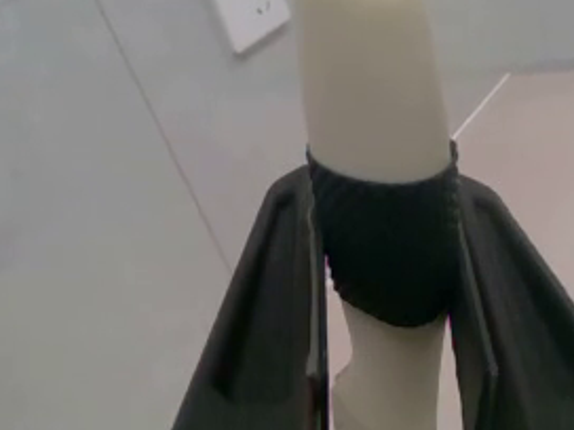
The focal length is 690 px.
**Question:** Which one's further back, the spot at pixel (x=541, y=207) or the spot at pixel (x=152, y=359)?
**Answer:** The spot at pixel (x=541, y=207).

**Question:** Say the depth of the spot at pixel (x=518, y=53).
**Answer:** 1.081 metres.

**Question:** what is distance between the spot at pixel (x=541, y=207) and the spot at pixel (x=24, y=49)
**Answer:** 0.548 metres.

